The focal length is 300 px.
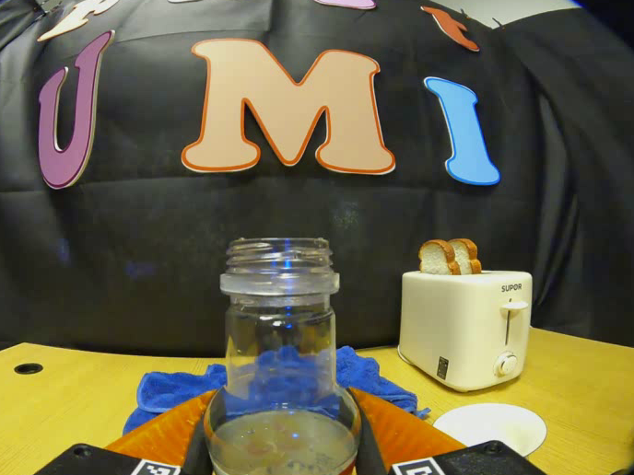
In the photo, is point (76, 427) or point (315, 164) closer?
point (76, 427)

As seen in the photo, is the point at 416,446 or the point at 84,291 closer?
the point at 416,446

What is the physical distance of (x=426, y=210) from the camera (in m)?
0.501

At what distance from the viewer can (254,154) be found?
1.406 feet

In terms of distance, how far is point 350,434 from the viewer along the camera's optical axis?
85 millimetres

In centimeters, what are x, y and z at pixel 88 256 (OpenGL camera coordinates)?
(-38.0, -2.6, -38.4)

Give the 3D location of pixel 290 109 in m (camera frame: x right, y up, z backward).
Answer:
(-0.037, 0.240, -0.441)

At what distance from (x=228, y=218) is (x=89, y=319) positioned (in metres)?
0.329

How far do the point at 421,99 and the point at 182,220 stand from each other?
1.716 ft

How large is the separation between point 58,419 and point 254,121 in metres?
0.540

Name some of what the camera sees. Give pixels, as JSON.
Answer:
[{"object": "water bottle", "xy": [281, 389]}]

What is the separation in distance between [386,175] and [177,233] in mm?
355

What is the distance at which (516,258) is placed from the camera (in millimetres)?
532

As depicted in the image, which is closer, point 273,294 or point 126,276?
point 273,294

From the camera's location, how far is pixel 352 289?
0.461 meters

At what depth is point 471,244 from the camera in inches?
14.90

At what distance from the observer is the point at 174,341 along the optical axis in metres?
0.421

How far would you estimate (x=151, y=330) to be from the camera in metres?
0.413
